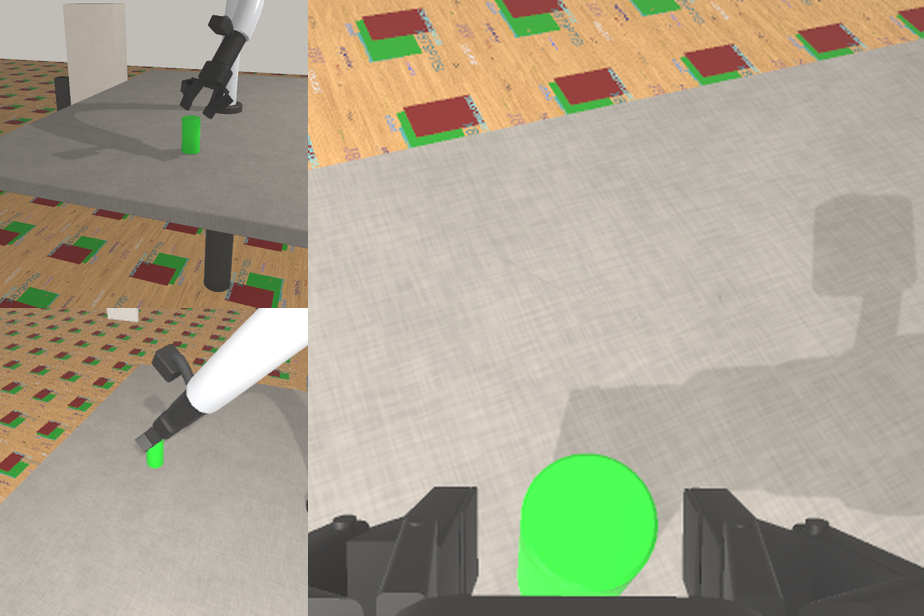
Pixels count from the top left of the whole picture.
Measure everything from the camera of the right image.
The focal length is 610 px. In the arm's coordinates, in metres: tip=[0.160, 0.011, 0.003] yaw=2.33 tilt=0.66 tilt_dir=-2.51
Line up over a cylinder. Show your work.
Cylinder: at (585, 528)
Going straight down, the gripper lands at: (575, 543)
Offset right in the picture ≈ 0.003 m
Offset up in the picture ≈ 0.004 m
Picture right, in the arm's axes = (cos(yaw), sin(yaw)) = (cos(2.33), sin(2.33)) = (-0.688, 0.725)
Picture up, in the arm's axes = (-sin(yaw), cos(yaw)) = (-0.725, -0.688)
Move = offset right · picture right + offset up · picture up = 0.003 · (-0.688, 0.725) + 0.004 · (-0.725, -0.688) = (-0.005, -0.001) m
Goal = tip + move = (0.160, 0.011) + (-0.005, -0.001) = (0.155, 0.010) m
Length of the move = √((-0.005)² + (-0.001)²) = 0.005 m
Lined up to begin with (within 0.02 m)? 0.005 < 0.02, so yes
